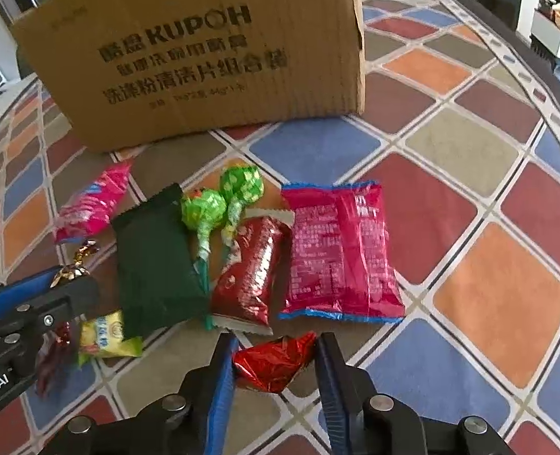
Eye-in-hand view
How far is the spot at pixel (191,218) from the spot at pixel (128,395)?
(a) 6.3 centimeters (b) 10.0 centimeters
b
Please report the distance between the lens and the spot at pixel (487,52).
(a) 54.8 centimeters (b) 12.3 centimeters (c) 5.8 centimeters (d) 26.0 centimeters
d
Report the point-to-point distance between the spot at pixel (549,271) and the spot at pixel (431,9).
(a) 40.5 centimeters (b) 25.2 centimeters (c) 15.7 centimeters
a
Camera distance of the spot at pixel (549,271)?
(a) 12.9 centimeters (b) 6.3 centimeters (c) 3.0 centimeters
a
Is the spot at pixel (380,107) nearer the camera than the spot at pixel (191,218) is?
(a) Yes (b) No
b
how far between the spot at pixel (525,119) and the spot at pixel (487,52)
(a) 7.6 centimeters (b) 12.6 centimeters
b
